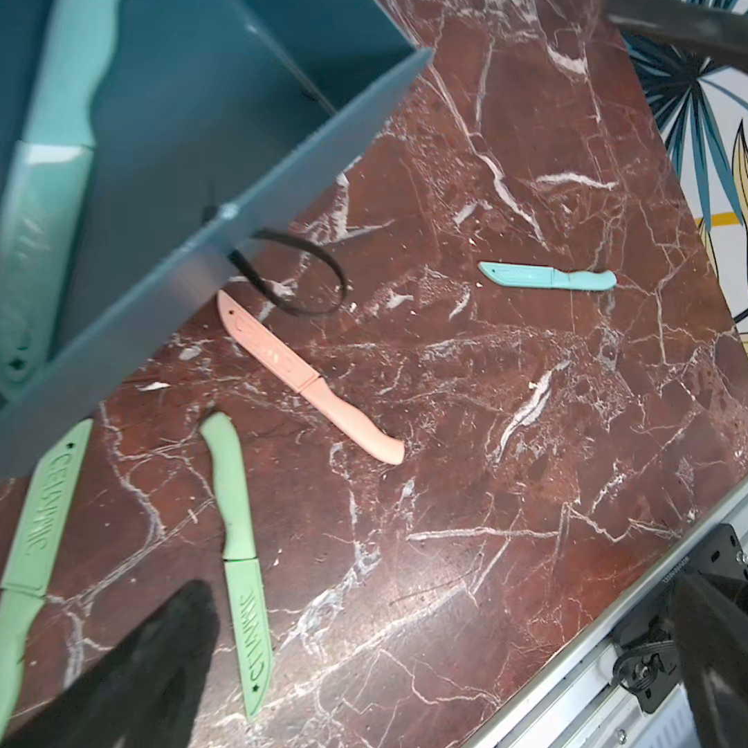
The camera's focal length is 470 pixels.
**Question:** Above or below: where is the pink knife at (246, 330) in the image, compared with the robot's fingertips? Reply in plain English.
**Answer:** The pink knife at (246, 330) appears above the robot's fingertips in the image.

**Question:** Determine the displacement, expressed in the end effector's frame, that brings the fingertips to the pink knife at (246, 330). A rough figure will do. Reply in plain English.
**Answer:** The TCP reaches the pink knife at (246, 330) after a tool-frame translation of 0.13 m to the left, 0.06 m down and 0.23 m forward.

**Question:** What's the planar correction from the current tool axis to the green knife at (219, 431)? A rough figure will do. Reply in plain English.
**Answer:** To center the green knife at (219, 431) on the tool axis, the gripper moves 0.14 m to the left and 0.10 m down.

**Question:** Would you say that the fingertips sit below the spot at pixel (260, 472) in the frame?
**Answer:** Yes.

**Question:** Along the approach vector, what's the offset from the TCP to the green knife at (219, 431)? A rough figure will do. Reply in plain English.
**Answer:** 0.18 m or so.

